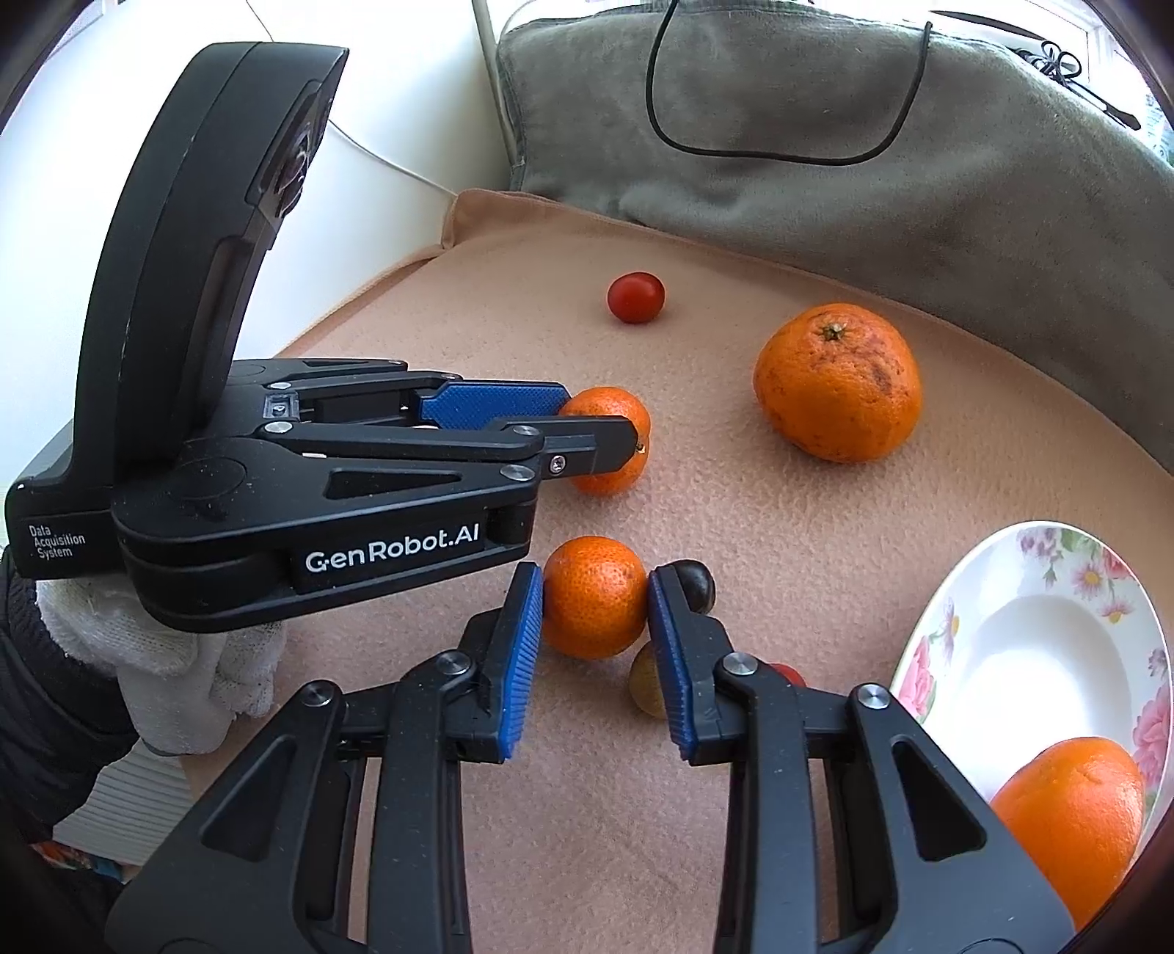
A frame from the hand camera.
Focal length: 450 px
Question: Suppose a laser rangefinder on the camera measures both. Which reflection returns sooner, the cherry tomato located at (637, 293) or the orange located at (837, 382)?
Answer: The orange

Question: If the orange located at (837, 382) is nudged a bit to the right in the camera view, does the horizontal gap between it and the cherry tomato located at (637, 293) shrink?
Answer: No

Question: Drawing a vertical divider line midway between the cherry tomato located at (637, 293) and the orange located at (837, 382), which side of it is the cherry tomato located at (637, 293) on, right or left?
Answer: Left

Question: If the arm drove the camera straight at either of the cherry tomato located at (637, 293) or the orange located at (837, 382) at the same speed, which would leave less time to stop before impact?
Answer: The orange

